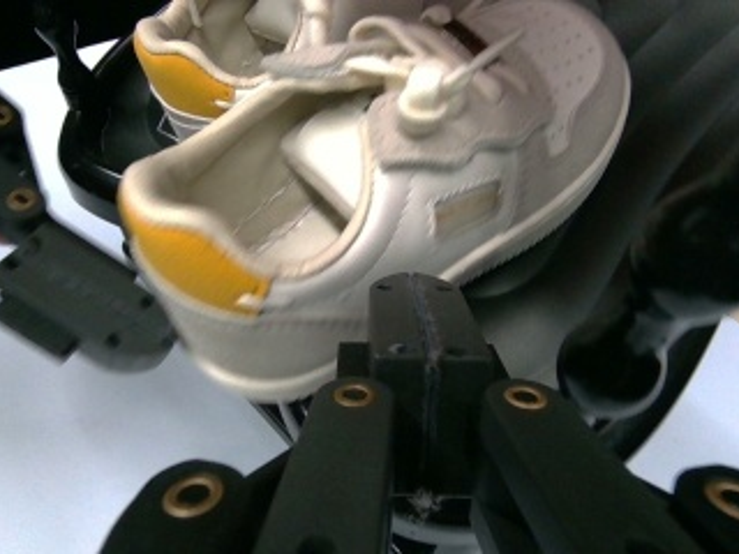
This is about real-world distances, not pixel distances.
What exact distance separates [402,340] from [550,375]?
91mm

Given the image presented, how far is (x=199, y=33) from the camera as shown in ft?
0.574

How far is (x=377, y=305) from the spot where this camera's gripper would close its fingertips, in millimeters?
20

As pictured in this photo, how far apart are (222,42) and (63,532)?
0.722 feet

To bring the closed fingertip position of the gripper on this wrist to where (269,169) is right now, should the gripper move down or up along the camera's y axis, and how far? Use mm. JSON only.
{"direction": "up", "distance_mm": 38}

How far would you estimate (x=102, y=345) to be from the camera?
4.56 inches

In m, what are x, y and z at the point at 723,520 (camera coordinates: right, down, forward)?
(0.037, 0.025, 0.053)

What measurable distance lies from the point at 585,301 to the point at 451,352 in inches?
4.01

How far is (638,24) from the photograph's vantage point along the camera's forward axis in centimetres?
19.4

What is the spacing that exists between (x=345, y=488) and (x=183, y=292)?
0.258 ft

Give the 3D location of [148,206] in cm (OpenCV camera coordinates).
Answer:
(-5.1, -1.6, 11.6)

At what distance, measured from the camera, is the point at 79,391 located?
262 millimetres

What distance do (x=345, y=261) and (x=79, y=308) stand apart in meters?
0.064

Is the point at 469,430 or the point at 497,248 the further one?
the point at 497,248

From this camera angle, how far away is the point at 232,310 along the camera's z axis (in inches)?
4.73

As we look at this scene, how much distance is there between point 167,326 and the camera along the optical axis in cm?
12.7

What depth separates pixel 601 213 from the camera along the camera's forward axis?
174 mm

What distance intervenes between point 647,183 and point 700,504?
145 mm

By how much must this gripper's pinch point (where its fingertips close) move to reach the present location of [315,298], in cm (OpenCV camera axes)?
(-2.0, -0.1, 1.3)

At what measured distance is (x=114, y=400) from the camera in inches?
10.23

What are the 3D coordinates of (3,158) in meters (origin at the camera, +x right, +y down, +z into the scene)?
(-0.093, -0.030, 0.124)

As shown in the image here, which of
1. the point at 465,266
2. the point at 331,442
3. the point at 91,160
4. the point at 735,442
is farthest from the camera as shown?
the point at 735,442

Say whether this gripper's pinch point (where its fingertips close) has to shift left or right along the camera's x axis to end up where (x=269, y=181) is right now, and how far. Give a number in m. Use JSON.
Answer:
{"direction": "left", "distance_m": 0.036}

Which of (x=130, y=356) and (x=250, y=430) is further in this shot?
(x=250, y=430)

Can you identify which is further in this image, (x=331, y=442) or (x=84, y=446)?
(x=84, y=446)

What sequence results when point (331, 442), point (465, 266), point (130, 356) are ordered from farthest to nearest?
point (465, 266), point (130, 356), point (331, 442)

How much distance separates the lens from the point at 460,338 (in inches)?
3.18
